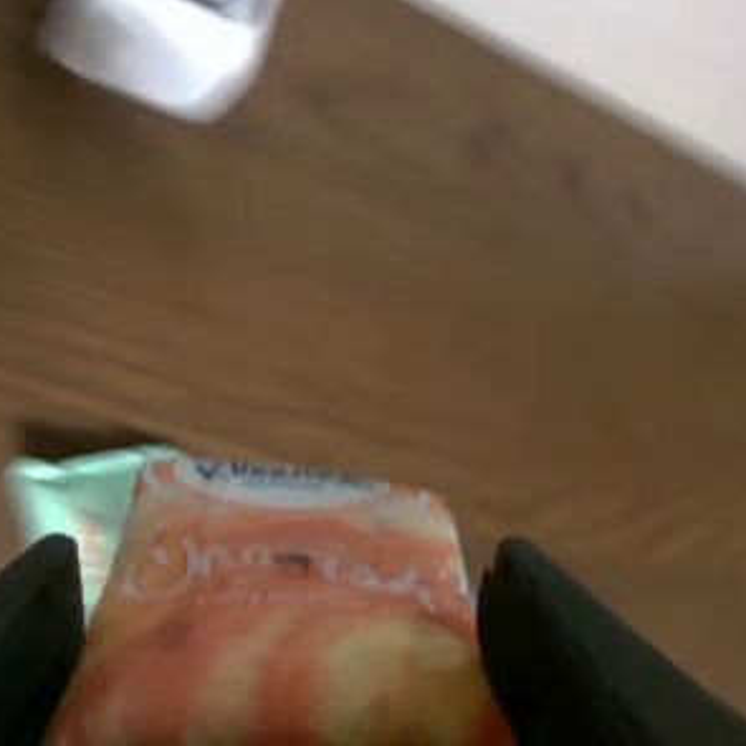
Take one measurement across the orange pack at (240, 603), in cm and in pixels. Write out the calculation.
Physical size ≈ 4.0 cm
Opposite edges: (99, 603), (471, 603)
Apparent size = 471 - 99 = 372 px
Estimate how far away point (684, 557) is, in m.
0.567
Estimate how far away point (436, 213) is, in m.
0.510
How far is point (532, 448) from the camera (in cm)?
51.2
